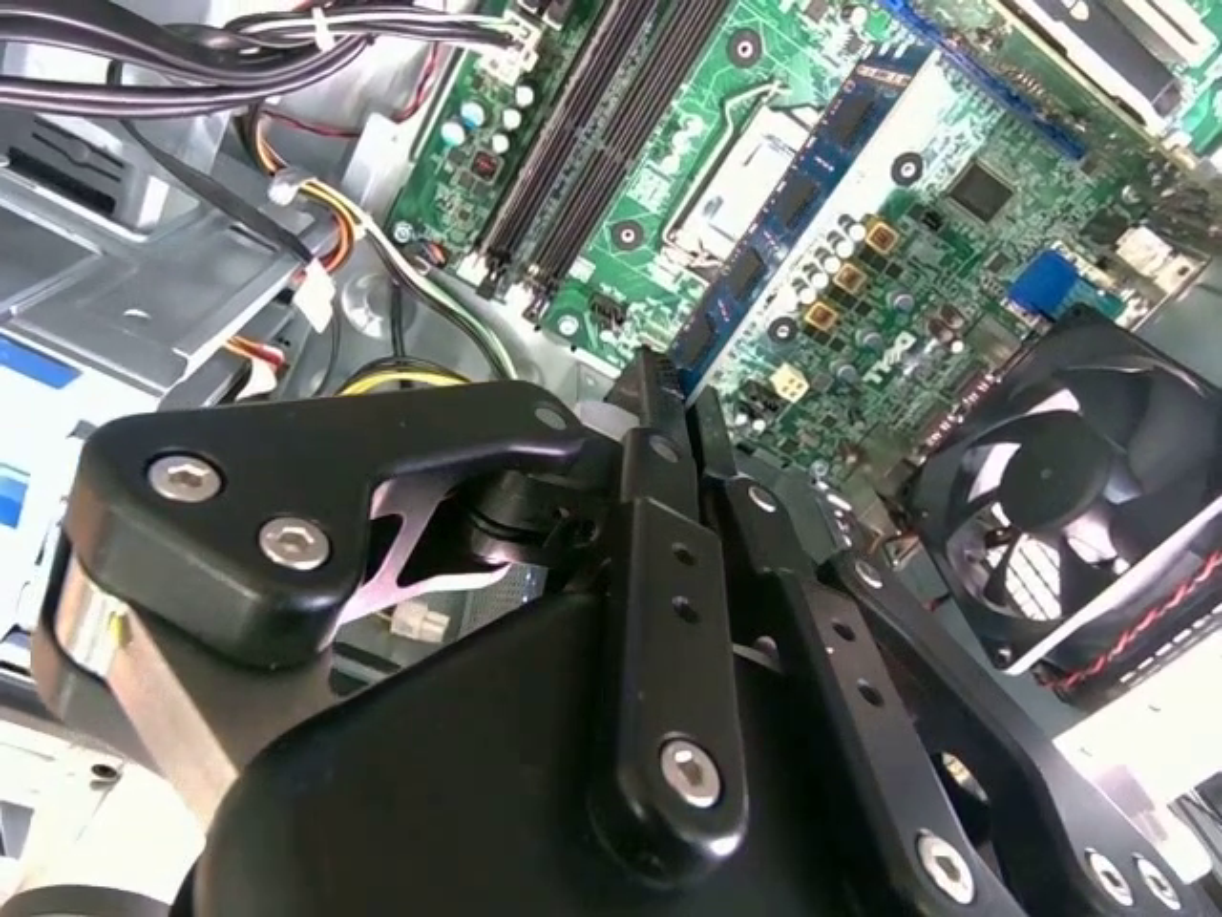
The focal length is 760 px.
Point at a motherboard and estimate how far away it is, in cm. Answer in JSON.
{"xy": [913, 214], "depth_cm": 28.6}
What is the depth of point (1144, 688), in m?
0.20
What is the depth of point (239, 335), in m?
0.24
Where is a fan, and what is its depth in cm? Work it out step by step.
Location: (1079, 467)
Edges: (966, 613), (1189, 372)
Size in the image = sqrt((1189 - 966)**2 + (613 - 372)**2) = 328 px
Physical size ~ 9.3 cm
Depth = focal length * physical size / size in the image = 760 * 9.3 / 328 = 21.5 cm
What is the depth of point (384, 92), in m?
0.28
